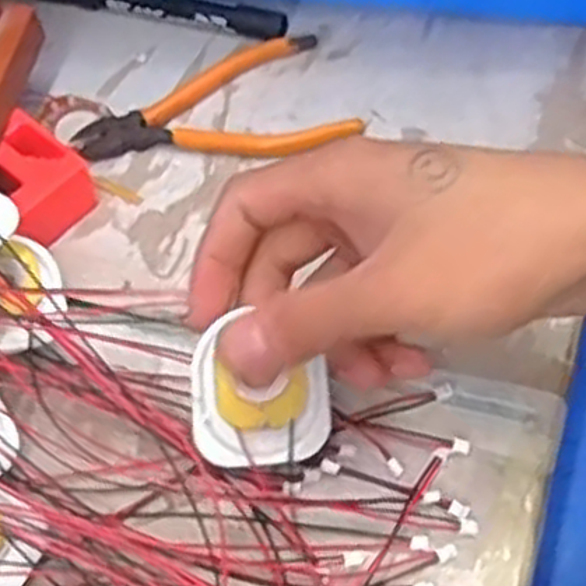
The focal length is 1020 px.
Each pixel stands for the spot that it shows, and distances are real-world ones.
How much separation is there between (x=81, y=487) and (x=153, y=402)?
0.141ft

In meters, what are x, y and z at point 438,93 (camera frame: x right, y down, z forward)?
(0.069, -0.095, 0.490)

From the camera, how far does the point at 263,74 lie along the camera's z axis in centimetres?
50.0

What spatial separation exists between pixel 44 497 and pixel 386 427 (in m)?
0.134

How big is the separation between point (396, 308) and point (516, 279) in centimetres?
3.8

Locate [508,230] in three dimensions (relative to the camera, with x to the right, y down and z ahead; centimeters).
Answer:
(6.6, -1.9, 31.6)

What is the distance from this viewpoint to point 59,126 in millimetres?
494

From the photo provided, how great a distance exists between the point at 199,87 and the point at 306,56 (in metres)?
0.055

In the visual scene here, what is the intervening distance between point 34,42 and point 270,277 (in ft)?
0.605

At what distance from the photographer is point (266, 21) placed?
1.672ft

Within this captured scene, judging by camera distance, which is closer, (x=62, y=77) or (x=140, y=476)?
(x=140, y=476)

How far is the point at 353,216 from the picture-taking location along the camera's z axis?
0.337 m

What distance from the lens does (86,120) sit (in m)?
0.496

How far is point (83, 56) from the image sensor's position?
0.519m

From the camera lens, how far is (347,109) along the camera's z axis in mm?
491

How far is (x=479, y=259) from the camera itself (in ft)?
1.038

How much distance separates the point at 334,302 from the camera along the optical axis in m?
0.326

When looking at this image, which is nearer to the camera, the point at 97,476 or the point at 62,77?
the point at 97,476

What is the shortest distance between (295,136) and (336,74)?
0.048 meters

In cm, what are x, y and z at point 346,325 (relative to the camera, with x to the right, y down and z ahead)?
(1.7, 1.0, 32.5)
